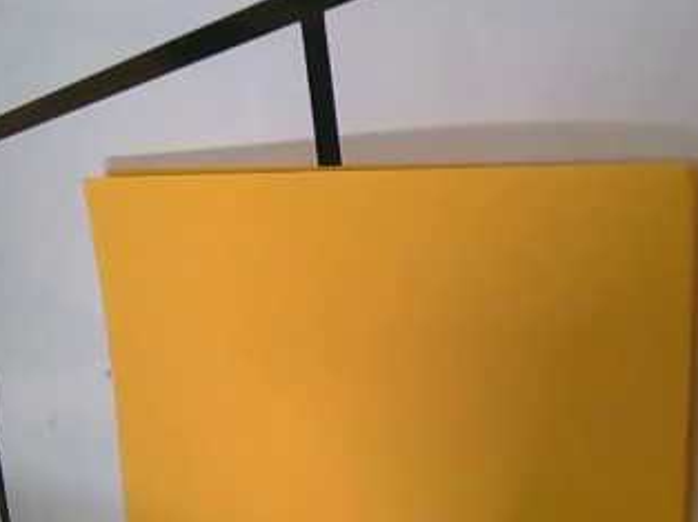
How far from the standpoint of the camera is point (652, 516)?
7.8cm

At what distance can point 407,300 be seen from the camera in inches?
3.84

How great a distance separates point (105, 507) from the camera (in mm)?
149

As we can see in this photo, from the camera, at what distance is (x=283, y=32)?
11.0 cm

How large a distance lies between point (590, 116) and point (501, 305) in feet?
0.07

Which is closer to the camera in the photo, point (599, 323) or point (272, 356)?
point (599, 323)

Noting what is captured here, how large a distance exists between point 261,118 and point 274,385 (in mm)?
33

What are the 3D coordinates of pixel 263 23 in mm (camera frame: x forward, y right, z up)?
(112, -10, 28)

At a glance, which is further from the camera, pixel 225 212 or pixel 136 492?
pixel 136 492

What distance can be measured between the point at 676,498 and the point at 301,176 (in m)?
0.06

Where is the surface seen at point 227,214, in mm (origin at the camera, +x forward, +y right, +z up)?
(119, -15, 6)

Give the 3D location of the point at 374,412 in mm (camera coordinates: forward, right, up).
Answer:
(102, 3, -18)

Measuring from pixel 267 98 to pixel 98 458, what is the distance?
0.07 metres

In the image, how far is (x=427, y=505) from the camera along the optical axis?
97 mm

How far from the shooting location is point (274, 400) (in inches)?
4.53

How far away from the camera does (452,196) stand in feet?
0.30

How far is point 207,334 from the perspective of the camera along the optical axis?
124mm

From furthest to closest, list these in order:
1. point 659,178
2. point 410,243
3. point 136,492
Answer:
point 136,492, point 410,243, point 659,178

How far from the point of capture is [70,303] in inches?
5.92

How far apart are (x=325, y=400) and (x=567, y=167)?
0.04m

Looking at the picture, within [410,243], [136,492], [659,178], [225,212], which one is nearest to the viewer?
[659,178]

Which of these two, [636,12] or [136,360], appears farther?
[136,360]

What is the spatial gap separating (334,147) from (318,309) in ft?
0.06
